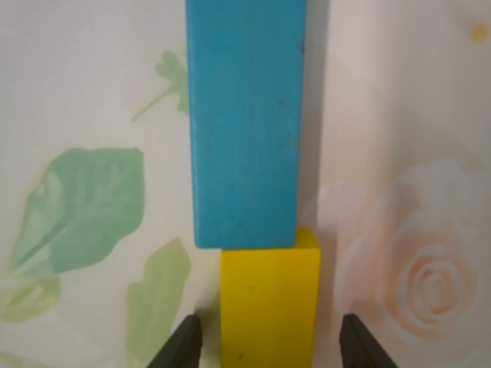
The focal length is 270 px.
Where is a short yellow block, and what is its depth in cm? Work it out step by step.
Pixel: (270, 314)
Edge pixels: (220, 313), (316, 313)
Apparent size = 316 − 220 = 96 px
Real size ≈ 2.9 cm
Distance from the camera = focal length × real size / apparent size = 270 × 2.9 / 96 = 8.2 cm
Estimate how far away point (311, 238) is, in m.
0.084
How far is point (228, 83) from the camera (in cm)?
6.7
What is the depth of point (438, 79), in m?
0.088
